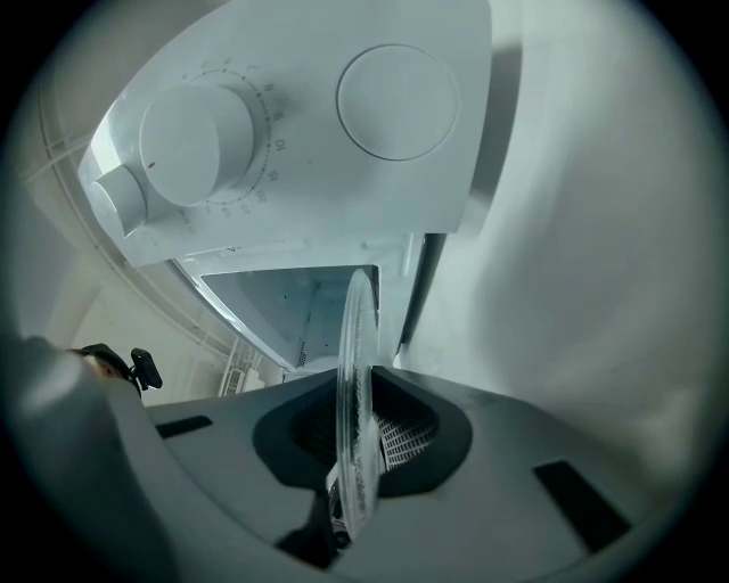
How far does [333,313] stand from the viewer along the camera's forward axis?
0.45 meters

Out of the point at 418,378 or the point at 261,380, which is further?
the point at 261,380

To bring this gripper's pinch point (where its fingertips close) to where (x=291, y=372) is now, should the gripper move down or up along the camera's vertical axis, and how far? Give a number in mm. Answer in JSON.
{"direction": "down", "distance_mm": 133}

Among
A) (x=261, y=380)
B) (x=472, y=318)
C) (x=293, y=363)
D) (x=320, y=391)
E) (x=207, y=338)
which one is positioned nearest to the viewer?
(x=320, y=391)

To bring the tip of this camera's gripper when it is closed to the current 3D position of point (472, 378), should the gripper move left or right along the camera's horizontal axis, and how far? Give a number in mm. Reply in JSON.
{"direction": "right", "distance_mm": 75}

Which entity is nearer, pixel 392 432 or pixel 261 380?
pixel 392 432

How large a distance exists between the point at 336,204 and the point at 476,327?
0.10 m

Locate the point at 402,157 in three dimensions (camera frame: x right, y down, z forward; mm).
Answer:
(12, -42, 47)

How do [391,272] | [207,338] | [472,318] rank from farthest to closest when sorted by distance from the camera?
[207,338] → [391,272] → [472,318]

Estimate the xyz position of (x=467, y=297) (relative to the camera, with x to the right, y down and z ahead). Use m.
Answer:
(0.064, 0.006, 0.100)

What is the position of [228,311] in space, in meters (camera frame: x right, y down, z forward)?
(-0.167, 0.028, 0.176)

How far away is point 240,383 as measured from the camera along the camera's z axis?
2.12 meters

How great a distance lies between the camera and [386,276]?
135 mm

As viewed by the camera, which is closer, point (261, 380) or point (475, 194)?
point (475, 194)

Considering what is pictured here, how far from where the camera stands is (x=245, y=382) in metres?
2.16

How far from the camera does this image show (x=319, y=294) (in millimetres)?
489

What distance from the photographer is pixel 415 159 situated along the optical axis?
0.05 metres

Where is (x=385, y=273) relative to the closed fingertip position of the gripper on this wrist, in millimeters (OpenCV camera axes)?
(22, -65, 26)

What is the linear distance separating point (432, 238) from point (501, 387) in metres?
0.12

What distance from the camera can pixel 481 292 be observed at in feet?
0.28

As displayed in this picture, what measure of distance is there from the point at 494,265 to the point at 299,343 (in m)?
0.39

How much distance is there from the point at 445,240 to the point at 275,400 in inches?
5.57

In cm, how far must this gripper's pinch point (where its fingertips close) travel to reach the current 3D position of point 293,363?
28.6

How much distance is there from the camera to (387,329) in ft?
0.66

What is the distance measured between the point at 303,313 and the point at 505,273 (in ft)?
1.39

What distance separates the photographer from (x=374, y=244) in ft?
0.37

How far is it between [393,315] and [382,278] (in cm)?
5.8
